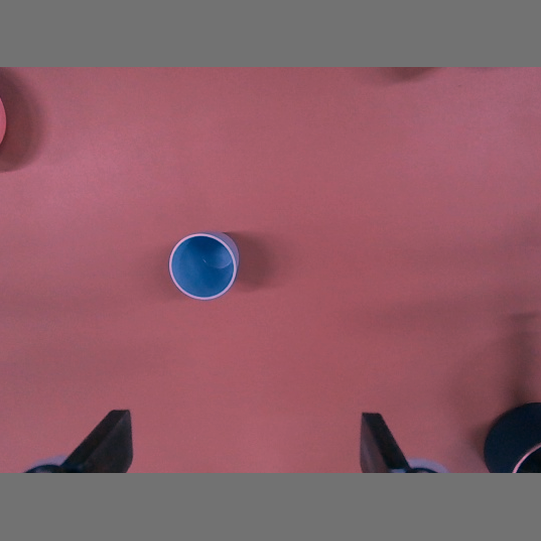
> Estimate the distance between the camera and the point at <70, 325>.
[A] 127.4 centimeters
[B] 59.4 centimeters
B
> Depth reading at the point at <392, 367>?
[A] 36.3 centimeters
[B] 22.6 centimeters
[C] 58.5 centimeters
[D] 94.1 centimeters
C
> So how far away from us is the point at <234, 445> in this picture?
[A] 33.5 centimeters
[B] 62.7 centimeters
B
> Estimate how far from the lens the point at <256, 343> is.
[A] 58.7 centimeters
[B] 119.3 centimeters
A
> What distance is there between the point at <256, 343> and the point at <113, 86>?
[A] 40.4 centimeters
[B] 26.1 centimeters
A
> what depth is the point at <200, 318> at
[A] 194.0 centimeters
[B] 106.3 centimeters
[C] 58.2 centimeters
C
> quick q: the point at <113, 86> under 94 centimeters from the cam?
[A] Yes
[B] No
A
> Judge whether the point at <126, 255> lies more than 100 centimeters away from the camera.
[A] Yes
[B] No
B
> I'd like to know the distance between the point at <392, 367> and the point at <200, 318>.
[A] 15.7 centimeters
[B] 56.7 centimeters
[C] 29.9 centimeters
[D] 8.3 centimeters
C
